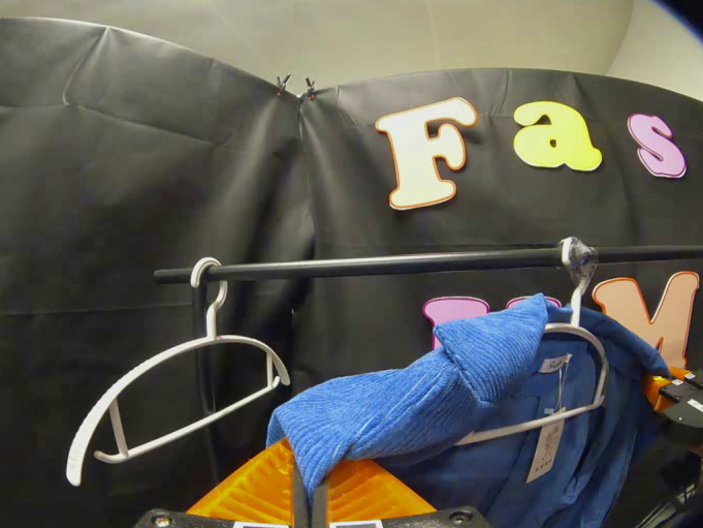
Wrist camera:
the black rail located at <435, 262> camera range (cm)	27.8
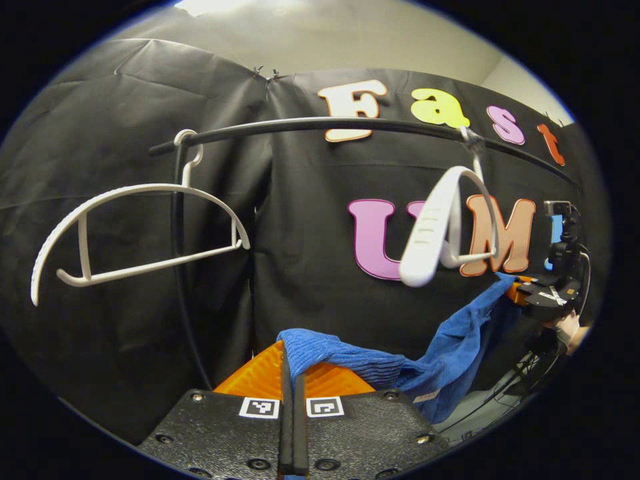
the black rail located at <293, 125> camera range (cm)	20.2
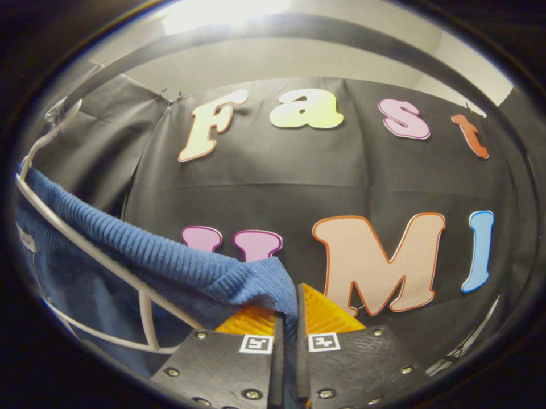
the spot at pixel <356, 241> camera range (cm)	34.2
